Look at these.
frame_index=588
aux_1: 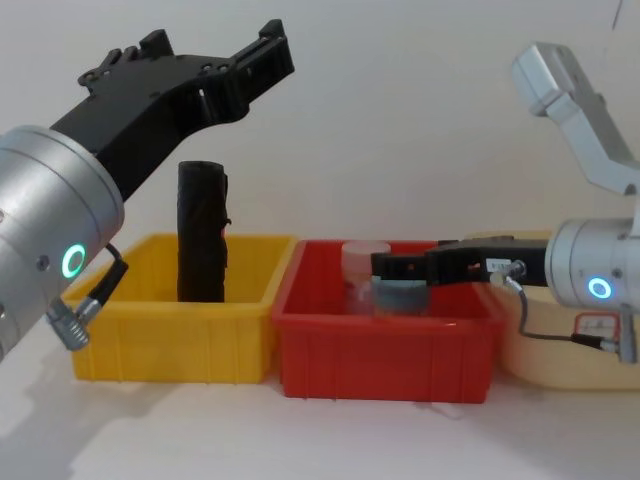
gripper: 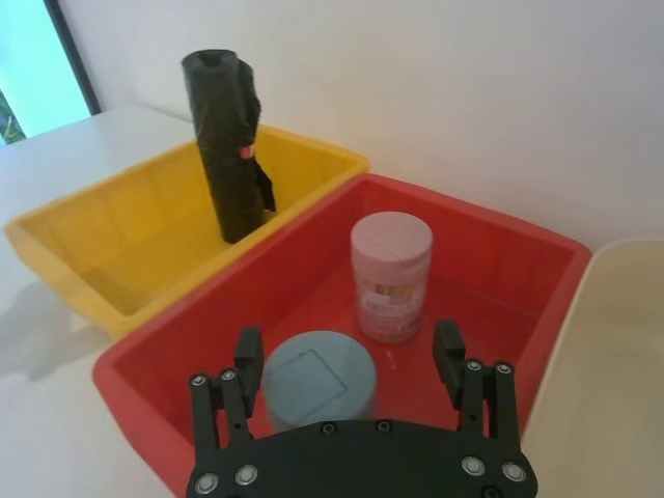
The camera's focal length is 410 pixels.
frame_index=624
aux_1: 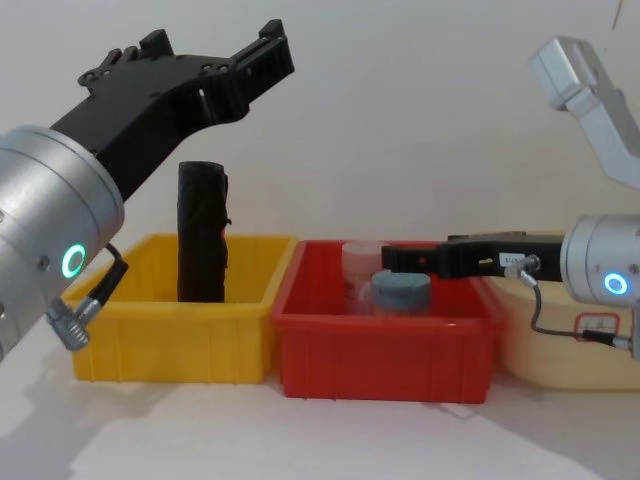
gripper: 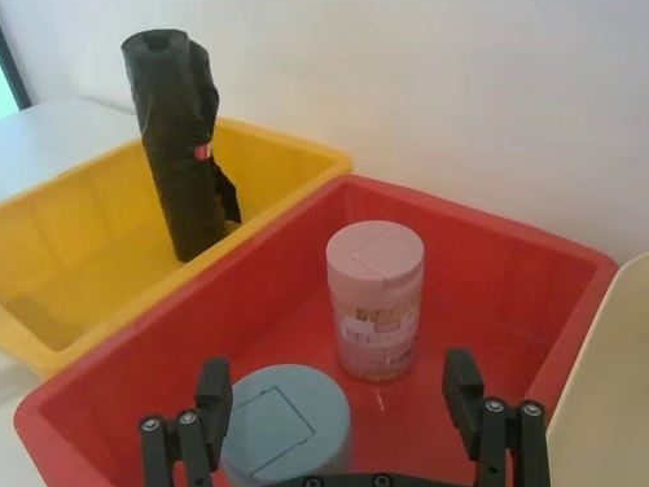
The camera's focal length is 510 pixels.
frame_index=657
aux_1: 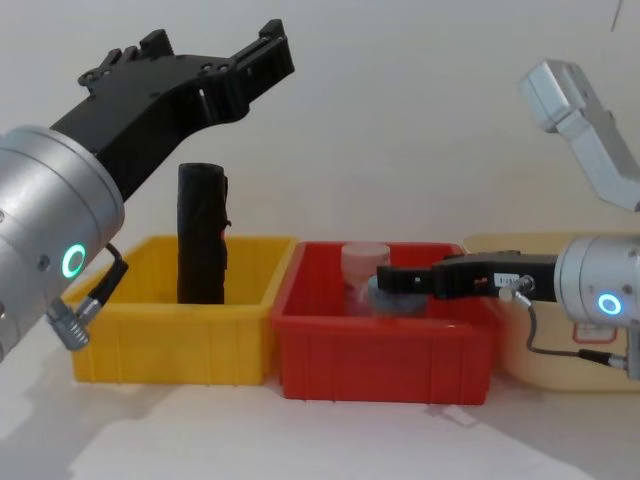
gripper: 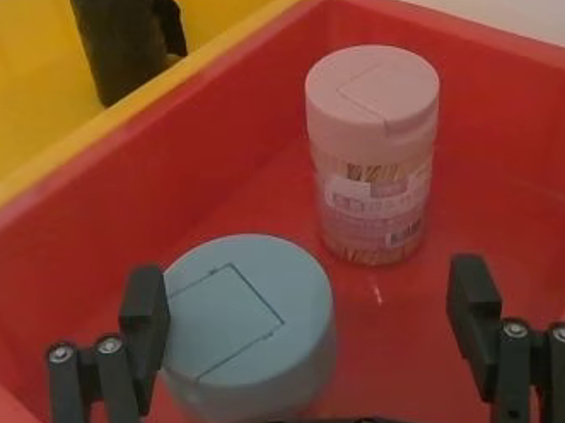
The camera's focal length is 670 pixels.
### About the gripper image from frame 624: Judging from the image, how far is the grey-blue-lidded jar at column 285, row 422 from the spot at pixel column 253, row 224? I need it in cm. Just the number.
15.0

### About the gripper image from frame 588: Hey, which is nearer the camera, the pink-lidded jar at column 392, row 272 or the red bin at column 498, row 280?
pink-lidded jar

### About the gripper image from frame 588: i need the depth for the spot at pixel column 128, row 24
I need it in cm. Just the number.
60.2

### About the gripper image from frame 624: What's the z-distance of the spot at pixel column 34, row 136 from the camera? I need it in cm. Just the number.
60.5

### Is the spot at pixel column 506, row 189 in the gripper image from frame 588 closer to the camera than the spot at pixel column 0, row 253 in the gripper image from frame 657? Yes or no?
no

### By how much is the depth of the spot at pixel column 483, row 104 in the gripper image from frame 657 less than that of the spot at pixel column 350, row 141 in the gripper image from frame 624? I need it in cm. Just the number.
16.0

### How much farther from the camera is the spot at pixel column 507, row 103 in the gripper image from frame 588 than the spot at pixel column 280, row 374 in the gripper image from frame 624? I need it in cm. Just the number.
13.3

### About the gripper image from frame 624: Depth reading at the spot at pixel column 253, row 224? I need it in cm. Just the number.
30.5

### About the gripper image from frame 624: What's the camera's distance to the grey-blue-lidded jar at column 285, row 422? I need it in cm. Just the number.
17.8

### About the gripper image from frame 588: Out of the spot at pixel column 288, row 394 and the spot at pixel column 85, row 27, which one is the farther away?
spot at pixel column 85, row 27

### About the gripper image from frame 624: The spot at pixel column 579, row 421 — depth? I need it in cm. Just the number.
25.7

